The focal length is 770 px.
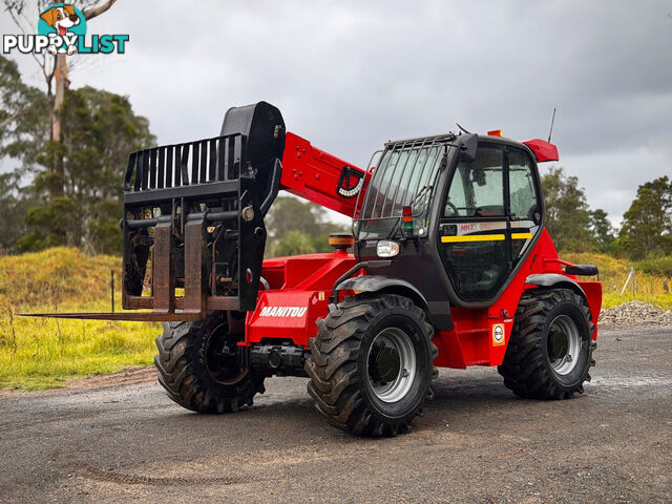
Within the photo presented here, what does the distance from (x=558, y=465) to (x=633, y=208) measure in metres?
39.8

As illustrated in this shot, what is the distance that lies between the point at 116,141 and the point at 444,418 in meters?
35.2

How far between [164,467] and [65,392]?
4.84m

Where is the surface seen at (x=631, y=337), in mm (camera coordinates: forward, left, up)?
(14930, -5756, -1666)

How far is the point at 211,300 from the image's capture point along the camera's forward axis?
6.82m

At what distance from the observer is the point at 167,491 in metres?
4.96

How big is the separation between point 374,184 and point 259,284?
1571 mm

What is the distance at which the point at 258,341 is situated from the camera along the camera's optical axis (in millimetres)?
7234

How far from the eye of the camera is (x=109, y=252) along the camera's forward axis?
3775cm

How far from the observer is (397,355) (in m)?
6.76

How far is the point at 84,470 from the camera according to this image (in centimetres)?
551

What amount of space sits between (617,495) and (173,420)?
14.0 ft

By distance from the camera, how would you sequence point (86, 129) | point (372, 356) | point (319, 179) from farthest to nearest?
point (86, 129) → point (319, 179) → point (372, 356)

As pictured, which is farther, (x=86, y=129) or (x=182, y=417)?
(x=86, y=129)

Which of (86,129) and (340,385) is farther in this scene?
(86,129)

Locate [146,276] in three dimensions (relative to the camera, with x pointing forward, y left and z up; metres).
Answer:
(7.57, 1.87, -0.24)

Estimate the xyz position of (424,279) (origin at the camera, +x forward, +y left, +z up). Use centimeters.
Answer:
(745, -86, -27)

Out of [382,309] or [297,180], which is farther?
[297,180]

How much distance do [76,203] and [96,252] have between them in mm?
2591

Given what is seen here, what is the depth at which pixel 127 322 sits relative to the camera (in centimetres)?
1711

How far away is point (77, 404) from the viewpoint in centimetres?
866

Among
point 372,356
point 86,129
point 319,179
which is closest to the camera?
point 372,356

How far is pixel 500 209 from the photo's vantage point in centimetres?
803
